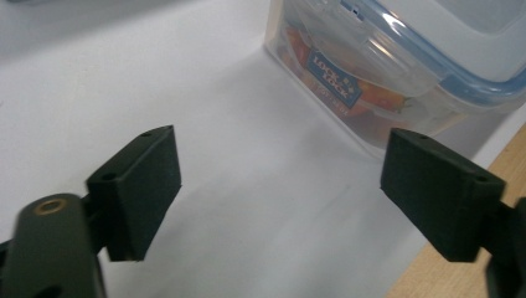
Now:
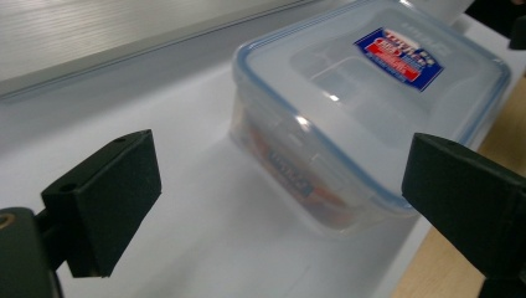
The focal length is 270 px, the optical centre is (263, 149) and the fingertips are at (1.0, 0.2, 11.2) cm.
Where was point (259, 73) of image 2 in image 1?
out of view
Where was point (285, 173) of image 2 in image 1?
[328, 80]
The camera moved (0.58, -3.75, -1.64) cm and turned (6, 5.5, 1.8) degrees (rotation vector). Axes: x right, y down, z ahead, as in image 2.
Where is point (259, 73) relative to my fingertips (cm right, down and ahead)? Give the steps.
Same point in image 1: out of view, so can't triangulate
Depth: about 14.0 cm
Right of the camera = (x - centre x) * depth / focal length = (259 - 263) * 14.0 / 270 = -0.2 cm
Down from the camera = (y - centre y) * depth / focal length = (73 - 149) * 14.0 / 270 = -3.9 cm
Offset = (right, down, depth) - fingertips = (-0.2, -3.9, 14.0) - (1.0, 0.2, 11.2) = (-1.2, -4.1, 2.8) cm
Between the fingers? no
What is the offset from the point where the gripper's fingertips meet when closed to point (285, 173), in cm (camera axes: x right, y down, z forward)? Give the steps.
Same point in image 1: (328, 80)
Lens distortion: small
Without the rotation = (328, 80) rotated by (-6, -5.5, -1.8) degrees = (298, 109)
Disparity in y = 109 - 173 = -64 px
Pixels from centre = 109 - 149 = -40 px
Depth = (focal length * move down - pixels from centre * move ahead) / disparity = (270 * (-3.75) - (-40) * (-1.64)) / (-64) = (-1012.5 - 65.6) / (-64) = -1078.1 / (-64) = 16.8 cm
Right of the camera = (x - centre x) * depth / focal length = (285 - 263) * 16.8 / 270 = 1.4 cm
Down from the camera = (y - centre y) * depth / focal length = (173 - 149) * 16.8 / 270 = 1.5 cm
Offset = (right, down, depth) - fingertips = (1.4, 1.5, 16.8) - (1.0, 0.2, 11.2) = (0.4, 1.3, 5.6) cm
Between the fingers? no
